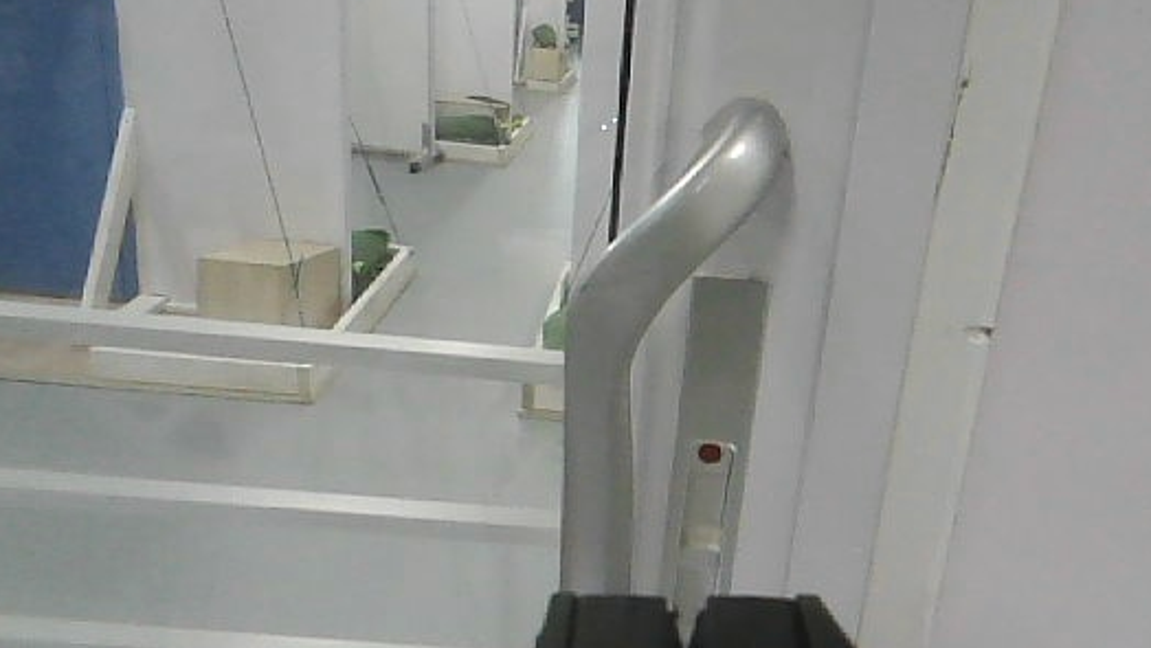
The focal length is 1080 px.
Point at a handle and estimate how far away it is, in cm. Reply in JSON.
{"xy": [708, 203], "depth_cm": 31.5}
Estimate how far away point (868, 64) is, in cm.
34.8
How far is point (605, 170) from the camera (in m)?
0.437
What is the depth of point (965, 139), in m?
0.359
